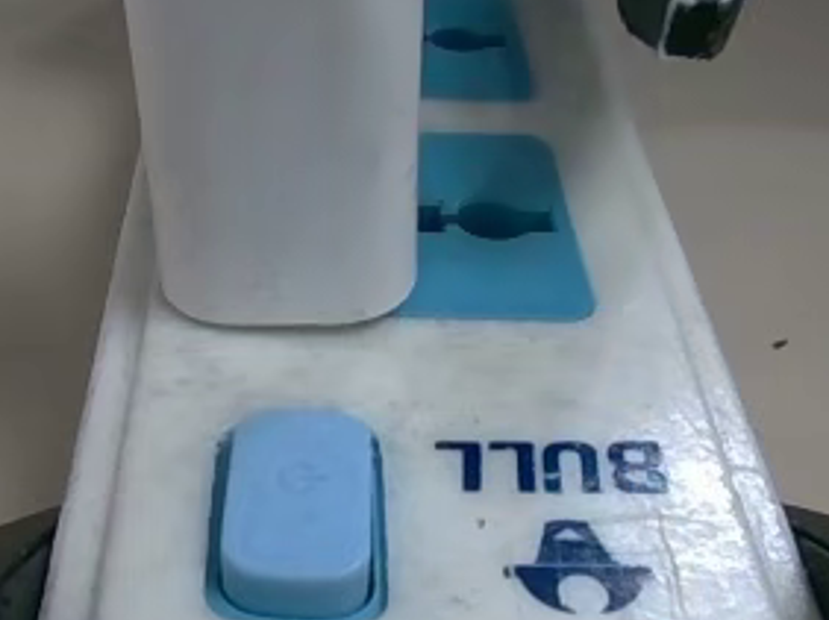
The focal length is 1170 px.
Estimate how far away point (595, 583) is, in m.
0.09
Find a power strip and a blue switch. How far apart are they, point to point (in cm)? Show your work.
Power strip: pixel (424, 597), depth ≈ 8.4 cm
Blue switch: pixel (295, 518), depth ≈ 8.4 cm
Gap in the image plane ≈ 1.1 cm
Depth gap = 8.4 - 8.4 = 0.0 cm
Total distance = √(gap in the image plane² + depth gap²) = √(1.1² + 0.0²) = 1.1 cm
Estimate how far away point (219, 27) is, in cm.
8.5
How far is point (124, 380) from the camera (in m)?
0.10
